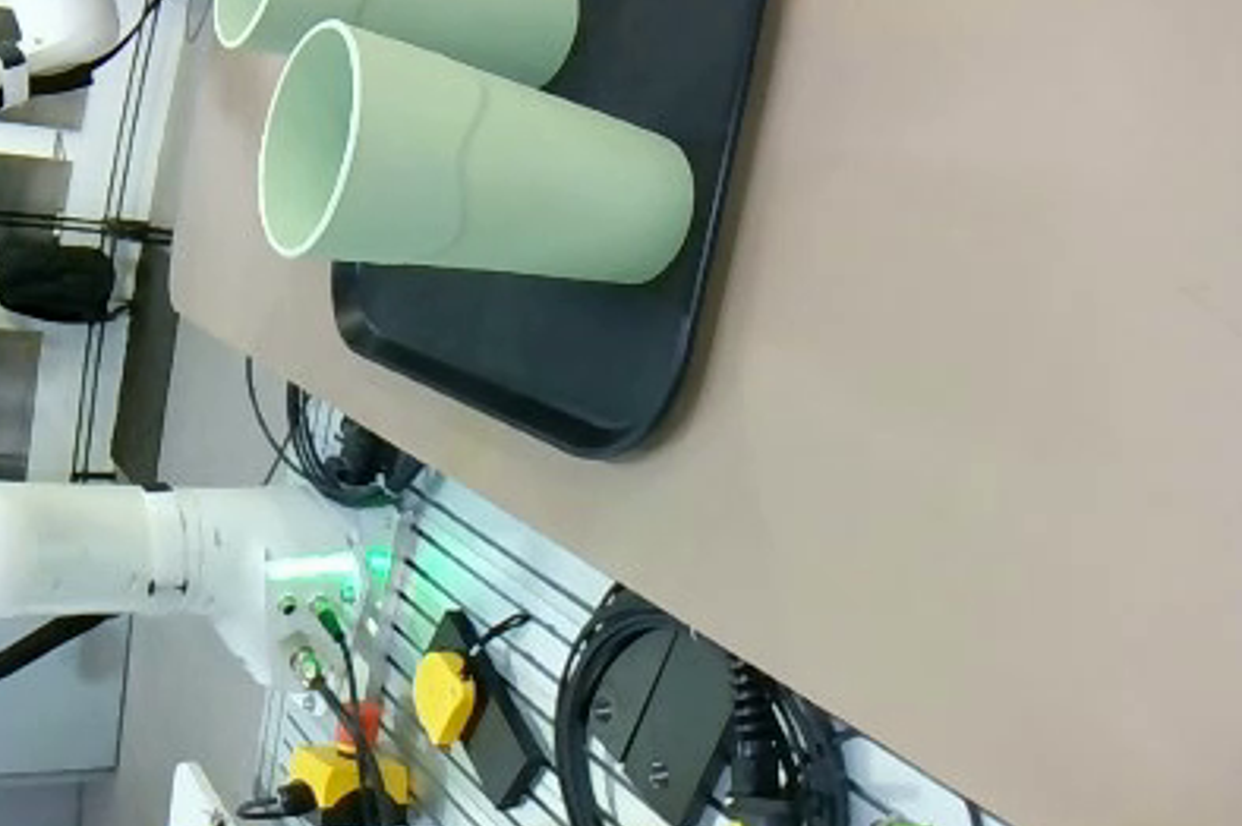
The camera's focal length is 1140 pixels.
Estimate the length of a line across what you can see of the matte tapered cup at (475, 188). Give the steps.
Physical size ≈ 7.2 cm
Edge pixels: (469, 265), (485, 73)
Apparent size = sqrt((485 - 469)^2 + (265 - 73)^2) = 193 px
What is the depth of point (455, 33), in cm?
49.1
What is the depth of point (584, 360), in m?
0.517
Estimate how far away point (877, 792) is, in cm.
55.3
